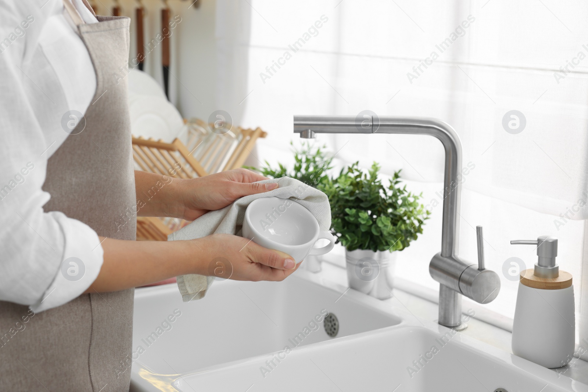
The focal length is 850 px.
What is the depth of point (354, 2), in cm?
154.1
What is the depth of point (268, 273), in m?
0.96
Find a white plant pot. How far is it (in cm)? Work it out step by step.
Pixel: (371, 272)
Opposite edges: (345, 254), (393, 286)
Size in the image = √((393 - 345)² + (286 - 254)²) = 58 px
Real size ≈ 9.3 cm
Depth = focal length · real size / size in the image = 850 · 9.3 / 58 = 136.3 cm
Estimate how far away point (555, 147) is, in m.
1.18
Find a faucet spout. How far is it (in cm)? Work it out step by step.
Pixel: (451, 205)
Opposite edges: (370, 117), (486, 302)
Size in the image = √((486 - 370)² + (302 - 117)²) = 218 px
Real size ≈ 29.8 cm
Depth = focal length · real size / size in the image = 850 · 29.8 / 218 = 116.2 cm
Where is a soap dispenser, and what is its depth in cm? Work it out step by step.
Pixel: (544, 309)
Opposite edges: (543, 236), (545, 366)
Size in the image = √((545 - 543)² + (366 - 236)²) = 130 px
Real size ≈ 16.7 cm
Depth = focal length · real size / size in the image = 850 · 16.7 / 130 = 109.2 cm
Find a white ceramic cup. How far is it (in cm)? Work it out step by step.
Pixel: (284, 227)
Opposite edges: (245, 212), (332, 247)
Size in the image = √((332 - 245)² + (247 - 212)²) = 94 px
Real size ≈ 11.2 cm
Depth = focal length · real size / size in the image = 850 · 11.2 / 94 = 101.3 cm
